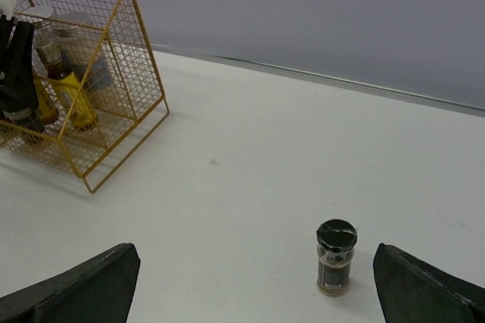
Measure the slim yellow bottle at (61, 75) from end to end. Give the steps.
Actual span ≈ 15.4 cm
Endpoints: (43, 40), (89, 128)
Span in pixels = √((89 − 43)² + (128 − 40)²) = 99 px
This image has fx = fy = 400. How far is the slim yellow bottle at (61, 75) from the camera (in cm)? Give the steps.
Depth = focal length × actual span / span in pixels = 400 × 15.4 / 99 = 62.2 cm
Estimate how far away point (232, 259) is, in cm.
51.7
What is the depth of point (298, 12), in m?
0.723
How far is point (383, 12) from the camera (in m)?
0.650
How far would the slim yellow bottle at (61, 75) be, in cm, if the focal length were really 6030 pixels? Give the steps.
Depth = focal length × actual span / span in pixels = 6030 × 15.4 / 99 = 938.0 cm
